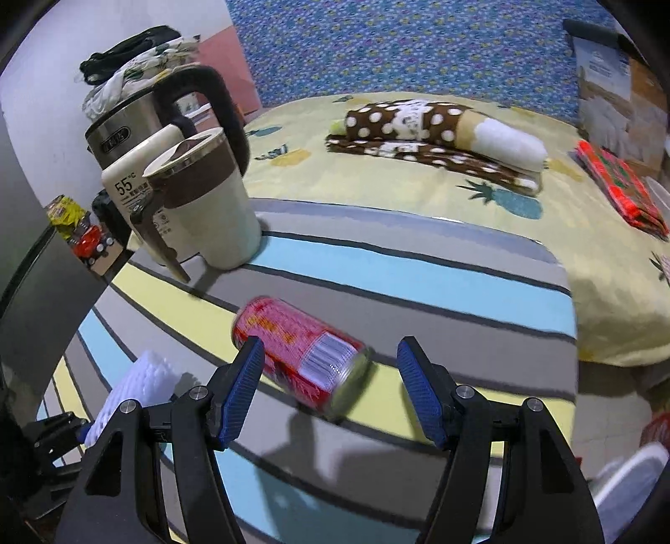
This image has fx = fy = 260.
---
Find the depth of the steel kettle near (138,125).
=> 194 millimeters from the camera.
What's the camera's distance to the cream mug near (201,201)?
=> Around 202 millimeters.
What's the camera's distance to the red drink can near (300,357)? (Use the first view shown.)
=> Roughly 137 millimeters from the viewpoint.
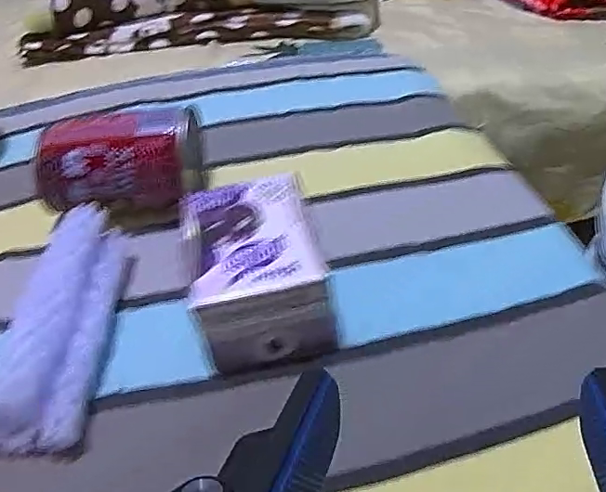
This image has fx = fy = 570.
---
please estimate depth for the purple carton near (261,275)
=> The depth is 199 millimeters.
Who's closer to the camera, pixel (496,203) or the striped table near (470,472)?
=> The striped table near (470,472).
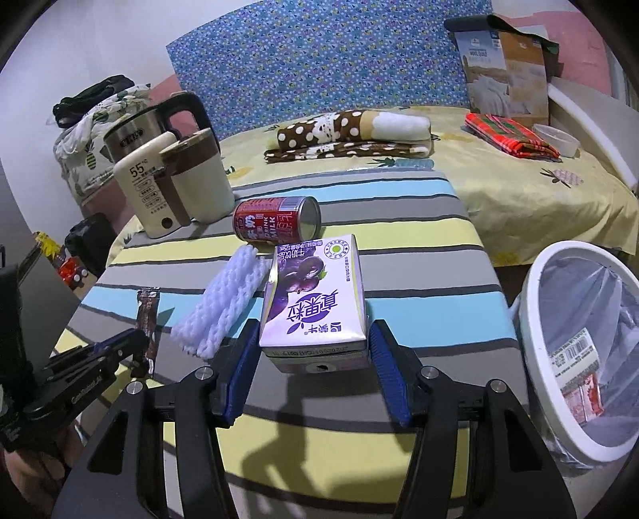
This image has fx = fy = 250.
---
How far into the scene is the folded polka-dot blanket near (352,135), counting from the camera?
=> Estimated at 618 millimeters.
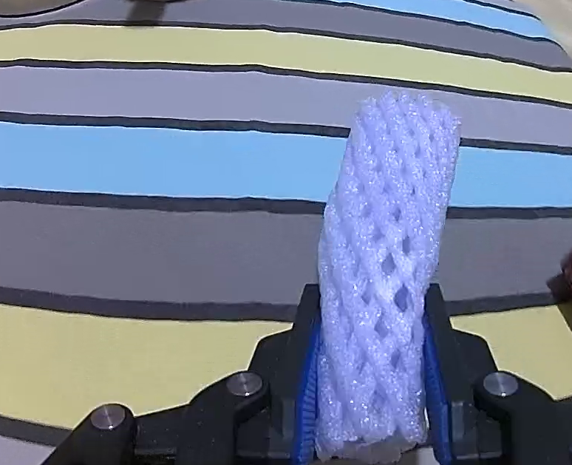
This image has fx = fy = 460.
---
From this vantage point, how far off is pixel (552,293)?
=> It's about 185 millimeters away.
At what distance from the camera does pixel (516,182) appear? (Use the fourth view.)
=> 226 millimeters, roughly.
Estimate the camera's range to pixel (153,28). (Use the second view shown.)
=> Its depth is about 724 millimeters.
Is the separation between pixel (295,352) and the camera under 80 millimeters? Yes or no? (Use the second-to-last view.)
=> No
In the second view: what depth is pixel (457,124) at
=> Pixel (457,124) sits about 350 millimeters away.
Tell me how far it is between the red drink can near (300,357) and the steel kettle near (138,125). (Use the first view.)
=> Roughly 300 millimeters.
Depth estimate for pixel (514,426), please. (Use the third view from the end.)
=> Pixel (514,426) sits about 181 millimeters away.
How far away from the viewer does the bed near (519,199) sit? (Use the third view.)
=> About 374 millimeters.
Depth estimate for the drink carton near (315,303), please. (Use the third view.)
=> Depth: 116 millimeters.
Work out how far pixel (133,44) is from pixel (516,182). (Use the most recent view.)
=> Estimated: 250 millimeters.
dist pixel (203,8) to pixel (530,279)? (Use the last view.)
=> That's roughly 280 millimeters.
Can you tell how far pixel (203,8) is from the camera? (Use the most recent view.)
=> Looks like 302 millimeters.
